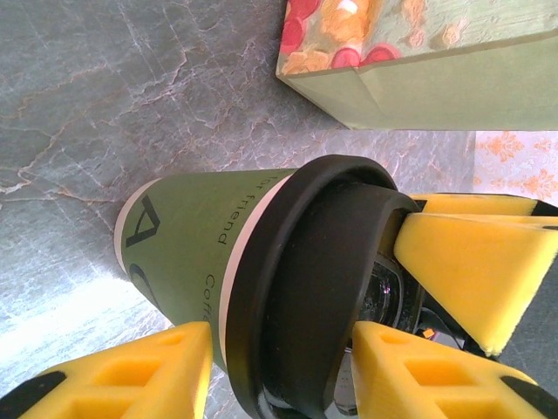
(1) Judge whether point (377, 117) lies more than 10 centimetres away from the camera.
Solution: yes
(2) Who's farther from the camera here, point (379, 98) or point (536, 322)?
Solution: point (379, 98)
(3) So how far away from us is point (302, 404) in this picture? Roughly is fine.
Solution: 8 centimetres
(4) Compared with point (169, 261), is point (126, 120) farther from the camera?
Solution: yes
(5) Where along the depth axis is point (307, 99), counting from the camera? Roughly is fine.
Solution: 25 centimetres
